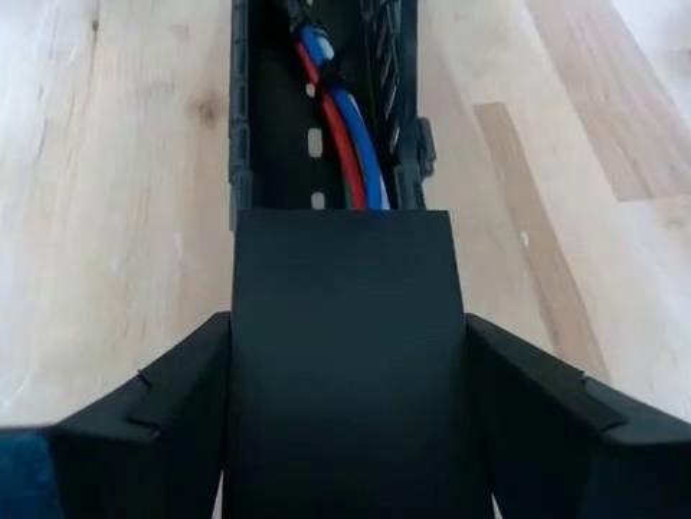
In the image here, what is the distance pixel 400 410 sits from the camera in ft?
0.296

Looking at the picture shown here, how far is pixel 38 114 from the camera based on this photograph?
0.202 m

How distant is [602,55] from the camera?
0.226 metres

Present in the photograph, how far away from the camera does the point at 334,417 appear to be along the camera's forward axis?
89mm

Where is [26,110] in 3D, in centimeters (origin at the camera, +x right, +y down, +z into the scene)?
(-14.7, -6.9, 20.3)

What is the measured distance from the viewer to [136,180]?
7.35 inches

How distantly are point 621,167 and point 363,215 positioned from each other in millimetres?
138

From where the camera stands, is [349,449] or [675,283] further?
[675,283]

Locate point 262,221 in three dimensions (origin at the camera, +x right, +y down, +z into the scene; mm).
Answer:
(-19, -9, 108)

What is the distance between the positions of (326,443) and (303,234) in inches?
1.78

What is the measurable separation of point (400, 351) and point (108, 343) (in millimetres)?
113

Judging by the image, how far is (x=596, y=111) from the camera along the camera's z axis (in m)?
0.209

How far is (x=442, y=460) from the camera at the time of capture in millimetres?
88

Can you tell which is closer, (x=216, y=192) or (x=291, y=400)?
(x=291, y=400)

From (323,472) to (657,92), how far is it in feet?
0.724

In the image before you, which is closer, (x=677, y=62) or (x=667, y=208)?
(x=667, y=208)

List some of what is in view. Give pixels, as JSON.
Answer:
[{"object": "slotted bar", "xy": [285, 142]}]

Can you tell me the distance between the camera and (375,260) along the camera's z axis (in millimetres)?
105
